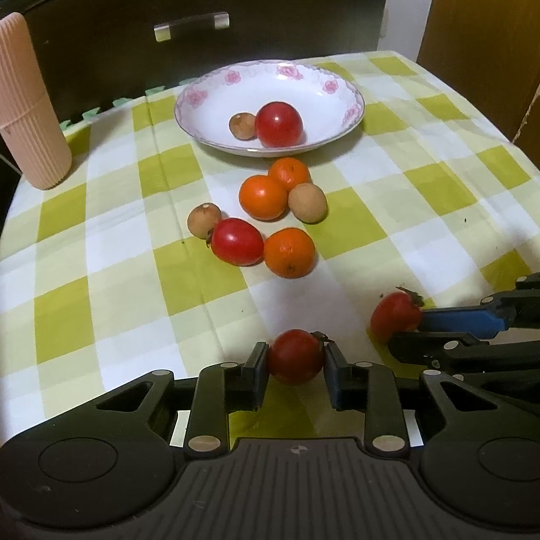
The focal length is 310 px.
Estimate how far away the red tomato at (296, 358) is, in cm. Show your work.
Physical size ≈ 2.6 cm
Opposite edges: (296, 329), (296, 385)
Size in pixels = 385 − 329 = 56 px
Distance = focal length × physical size / size in pixels = 310 × 2.6 / 56 = 14.4 cm
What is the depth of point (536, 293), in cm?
12.3
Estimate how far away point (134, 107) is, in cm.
29.6
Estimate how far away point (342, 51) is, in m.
0.37
